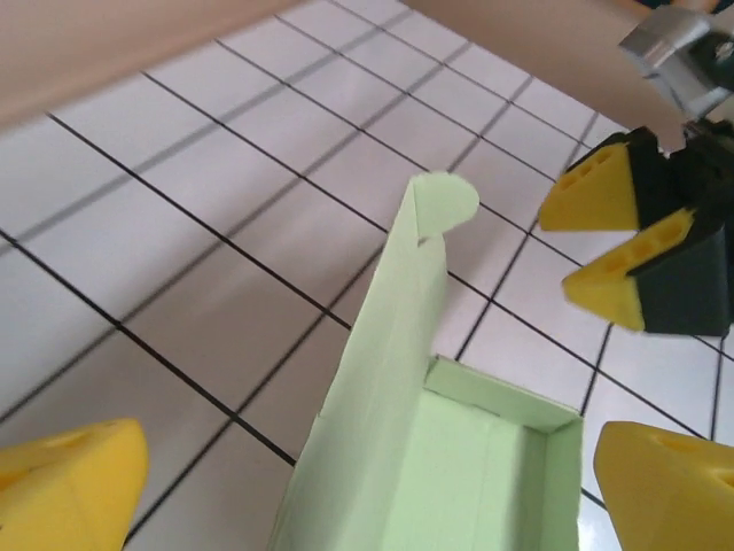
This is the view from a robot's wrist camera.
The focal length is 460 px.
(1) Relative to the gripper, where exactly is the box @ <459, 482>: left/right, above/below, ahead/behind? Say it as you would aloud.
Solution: six centimetres to the right / eighteen centimetres down / thirteen centimetres forward
